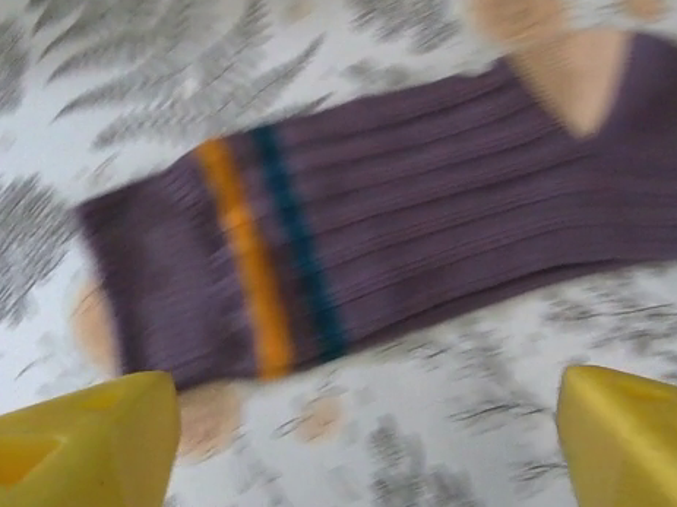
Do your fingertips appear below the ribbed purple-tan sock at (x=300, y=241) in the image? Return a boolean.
true
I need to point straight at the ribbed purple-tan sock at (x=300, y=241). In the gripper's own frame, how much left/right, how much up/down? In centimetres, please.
2.1 cm to the left, then 3.2 cm down
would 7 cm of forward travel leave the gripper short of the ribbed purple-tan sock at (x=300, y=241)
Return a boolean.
true
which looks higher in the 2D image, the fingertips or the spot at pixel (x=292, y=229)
the spot at pixel (x=292, y=229)
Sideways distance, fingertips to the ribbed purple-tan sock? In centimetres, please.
2.1 cm to the left
